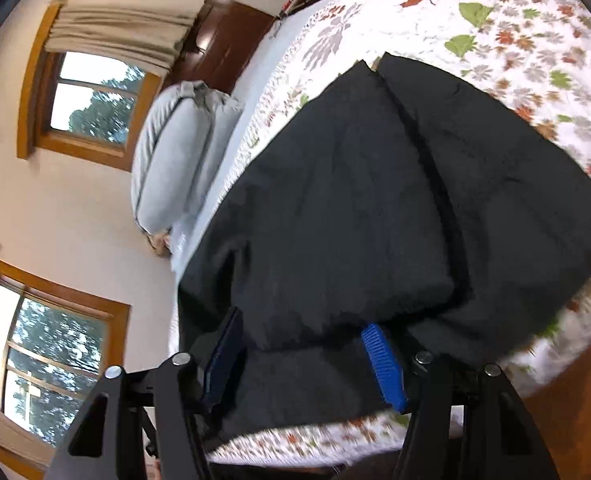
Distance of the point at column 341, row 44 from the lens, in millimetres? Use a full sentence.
The point at column 341, row 44 appears at a camera distance of 222 mm.
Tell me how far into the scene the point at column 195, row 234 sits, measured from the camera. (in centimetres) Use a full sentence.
The distance between the lens and the point at column 195, row 234 is 116 cm.
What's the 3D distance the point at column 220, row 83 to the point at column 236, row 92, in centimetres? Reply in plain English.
Straight-line distance, the point at column 220, row 83 to the point at column 236, row 92: 40 cm.
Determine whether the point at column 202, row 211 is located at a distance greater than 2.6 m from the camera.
No
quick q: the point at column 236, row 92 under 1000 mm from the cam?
No
